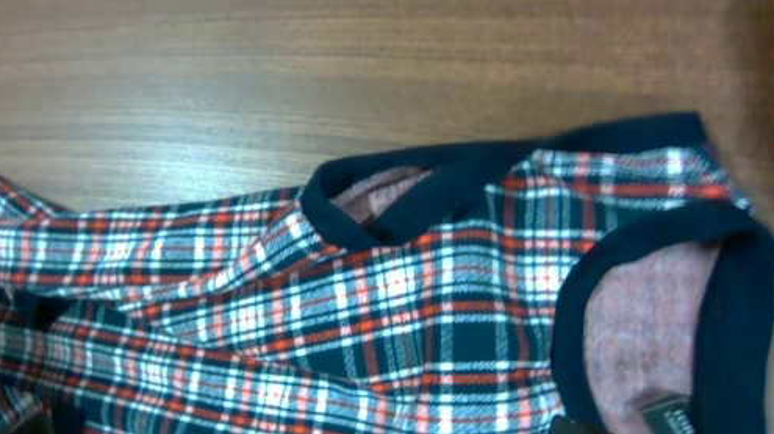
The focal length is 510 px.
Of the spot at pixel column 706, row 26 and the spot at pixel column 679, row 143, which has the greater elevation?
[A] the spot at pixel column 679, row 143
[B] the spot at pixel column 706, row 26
A
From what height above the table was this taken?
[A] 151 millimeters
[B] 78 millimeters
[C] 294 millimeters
C
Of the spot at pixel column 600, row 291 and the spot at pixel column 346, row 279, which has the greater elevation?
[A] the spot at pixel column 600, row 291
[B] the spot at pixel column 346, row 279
B
